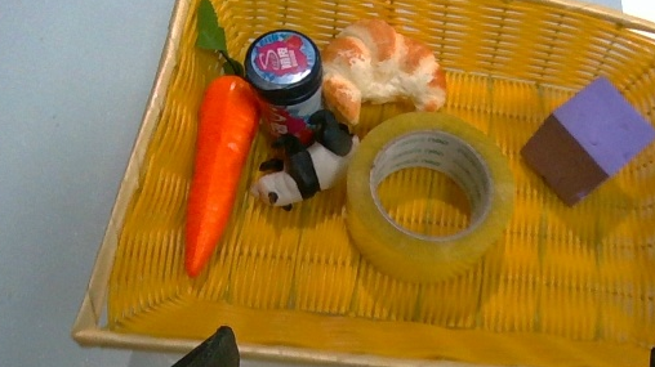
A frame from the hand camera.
### In the real world, how long is the carrot? Report lengths in metres. A rough figure will do. Format: JSON
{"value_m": 0.12}

### how wide would u say the carrot is
Report lengths in metres. A rough figure will do. Format: JSON
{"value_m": 0.03}

### How far away from the viewer does the small jar sit? Report lengths in metres. A rough figure will do. Format: JSON
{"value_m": 0.31}

